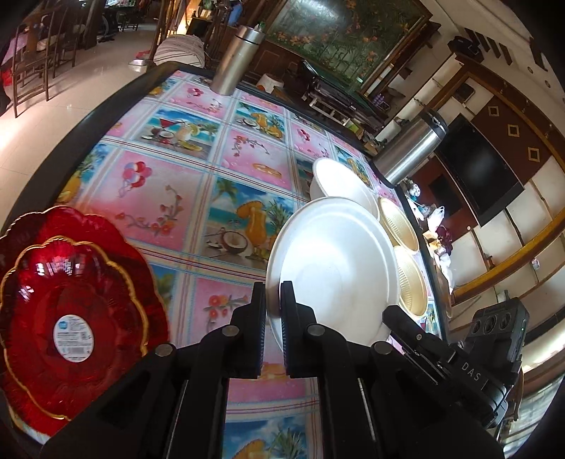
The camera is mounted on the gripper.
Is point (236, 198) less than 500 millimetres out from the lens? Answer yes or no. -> yes
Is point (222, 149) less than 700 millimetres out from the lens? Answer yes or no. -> yes
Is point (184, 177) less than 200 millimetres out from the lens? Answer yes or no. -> no
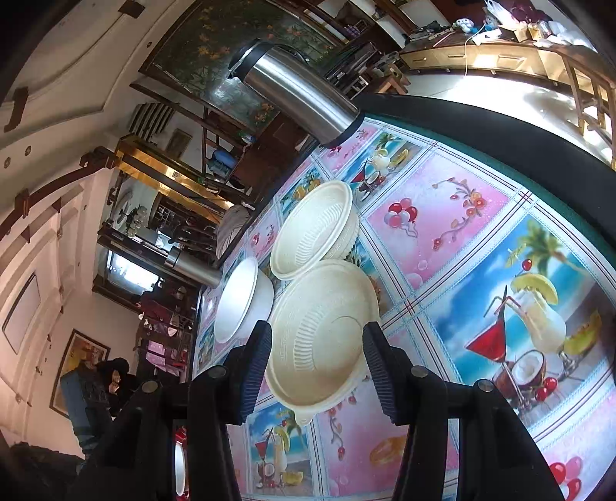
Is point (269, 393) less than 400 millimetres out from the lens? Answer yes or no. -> yes
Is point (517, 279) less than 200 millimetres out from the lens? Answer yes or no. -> yes
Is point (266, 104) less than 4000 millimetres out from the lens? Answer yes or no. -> yes
